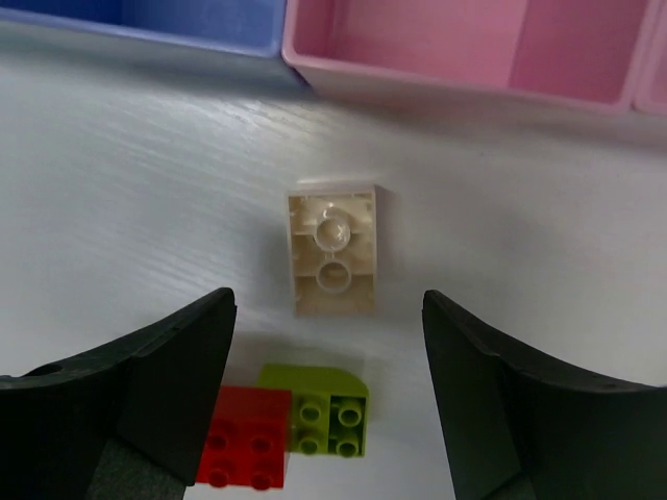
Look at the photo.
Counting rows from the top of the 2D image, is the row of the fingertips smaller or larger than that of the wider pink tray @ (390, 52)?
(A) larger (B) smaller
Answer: A
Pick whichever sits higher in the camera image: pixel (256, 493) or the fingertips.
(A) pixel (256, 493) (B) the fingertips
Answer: B
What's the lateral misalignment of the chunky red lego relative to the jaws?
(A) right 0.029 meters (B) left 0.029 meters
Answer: B
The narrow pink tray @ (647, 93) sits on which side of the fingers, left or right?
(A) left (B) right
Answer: B
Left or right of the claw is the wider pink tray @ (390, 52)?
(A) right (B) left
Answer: A
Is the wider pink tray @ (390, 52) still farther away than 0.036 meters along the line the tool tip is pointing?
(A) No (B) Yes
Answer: B
